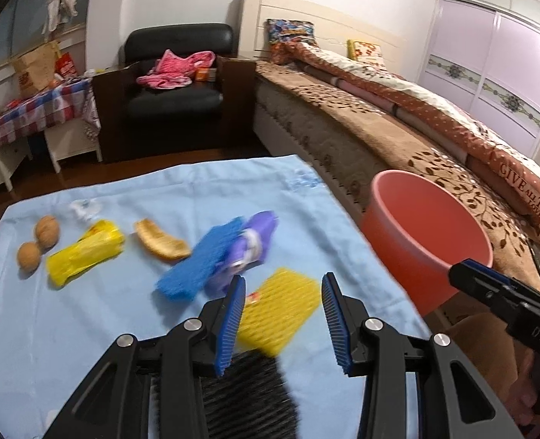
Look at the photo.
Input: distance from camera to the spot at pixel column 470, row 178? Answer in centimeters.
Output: 42.2
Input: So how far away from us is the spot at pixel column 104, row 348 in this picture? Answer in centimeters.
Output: 13.6
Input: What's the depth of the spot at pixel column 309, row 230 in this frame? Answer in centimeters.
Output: 26.4
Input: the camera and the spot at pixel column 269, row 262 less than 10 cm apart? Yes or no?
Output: No.
